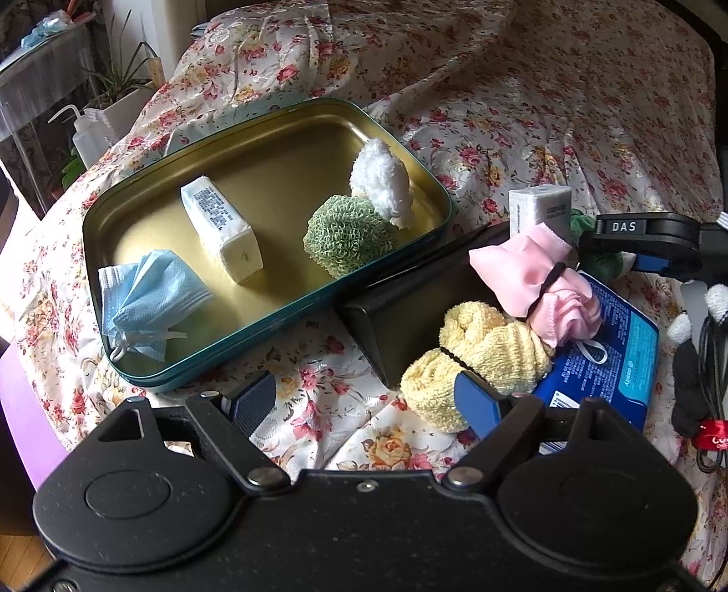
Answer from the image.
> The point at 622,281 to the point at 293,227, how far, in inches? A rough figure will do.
Best guess: 13 inches.
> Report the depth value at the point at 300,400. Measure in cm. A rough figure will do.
Depth: 22 centimetres.
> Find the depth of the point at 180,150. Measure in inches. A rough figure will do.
About 11 inches.
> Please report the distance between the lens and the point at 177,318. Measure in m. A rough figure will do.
About 0.20 metres.
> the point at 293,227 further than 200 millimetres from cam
Yes.
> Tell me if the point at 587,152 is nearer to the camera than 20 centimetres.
No.
